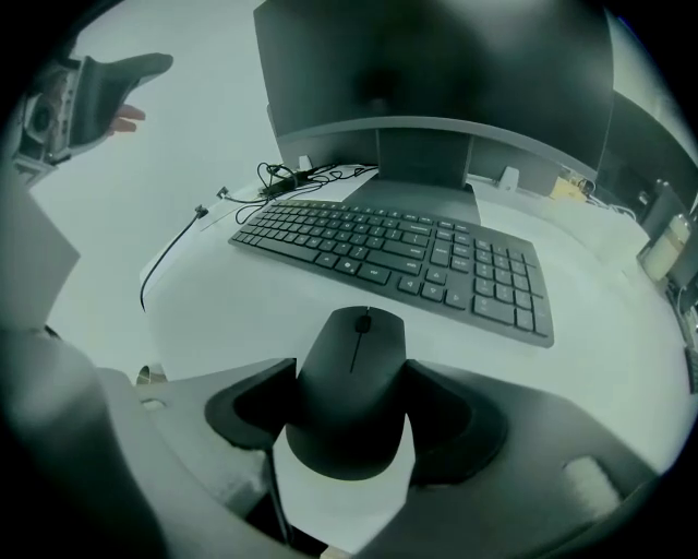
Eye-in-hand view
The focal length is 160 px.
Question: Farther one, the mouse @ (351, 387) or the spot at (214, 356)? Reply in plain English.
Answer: Depth comparison of the mouse @ (351, 387) and the spot at (214, 356): the farther is the spot at (214, 356).

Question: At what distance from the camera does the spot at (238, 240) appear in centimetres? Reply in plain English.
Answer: In this image, the depth of the spot at (238, 240) is roughly 22.9 cm.

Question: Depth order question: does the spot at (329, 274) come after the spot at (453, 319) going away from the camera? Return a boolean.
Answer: True

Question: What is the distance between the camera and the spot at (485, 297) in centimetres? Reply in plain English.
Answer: From where the picture was taken, the spot at (485, 297) is about 11.5 cm away.

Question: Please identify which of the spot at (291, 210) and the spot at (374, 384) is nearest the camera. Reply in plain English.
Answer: Depth-wise, of the spot at (291, 210) and the spot at (374, 384), the nearer is the spot at (374, 384).

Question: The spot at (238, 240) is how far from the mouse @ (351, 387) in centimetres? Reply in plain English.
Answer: The mouse @ (351, 387) and the spot at (238, 240) sit about 25.8 cm from each other.

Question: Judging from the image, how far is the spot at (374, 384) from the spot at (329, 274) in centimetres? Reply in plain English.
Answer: As the crow flies, the spot at (374, 384) to the spot at (329, 274) is 10.4 cm.

